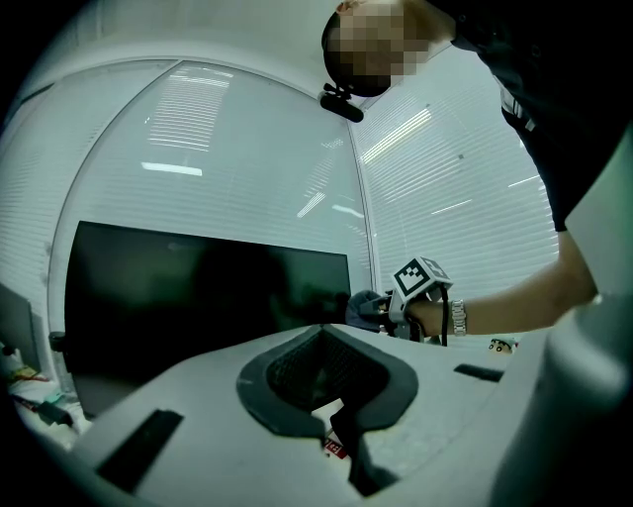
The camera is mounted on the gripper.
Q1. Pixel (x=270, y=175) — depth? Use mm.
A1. about 527 mm

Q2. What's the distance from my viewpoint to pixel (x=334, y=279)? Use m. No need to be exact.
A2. about 0.37 m

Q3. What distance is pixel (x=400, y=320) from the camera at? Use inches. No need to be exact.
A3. about 9 in

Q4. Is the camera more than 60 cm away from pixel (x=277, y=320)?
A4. no

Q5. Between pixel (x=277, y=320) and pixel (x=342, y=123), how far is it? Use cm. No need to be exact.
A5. about 132 cm

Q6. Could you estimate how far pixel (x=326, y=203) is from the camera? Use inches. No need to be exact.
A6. about 26 in

